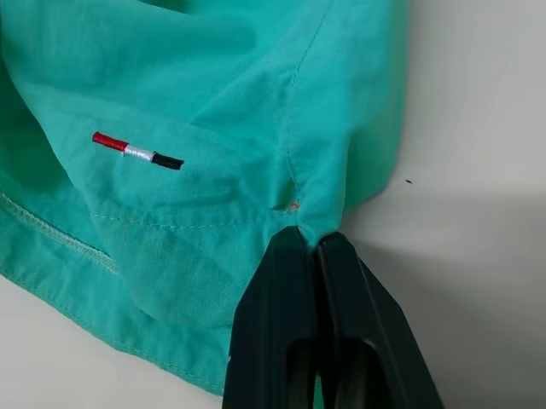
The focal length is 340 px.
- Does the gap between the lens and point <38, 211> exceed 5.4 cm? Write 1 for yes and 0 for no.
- 1
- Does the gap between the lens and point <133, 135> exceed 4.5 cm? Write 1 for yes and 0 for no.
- 1
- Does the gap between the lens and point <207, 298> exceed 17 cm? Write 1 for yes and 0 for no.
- 0
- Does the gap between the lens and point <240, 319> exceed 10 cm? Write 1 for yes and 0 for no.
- 0
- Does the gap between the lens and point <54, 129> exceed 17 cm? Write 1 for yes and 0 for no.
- 0
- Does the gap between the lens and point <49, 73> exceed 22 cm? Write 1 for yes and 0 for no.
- 0
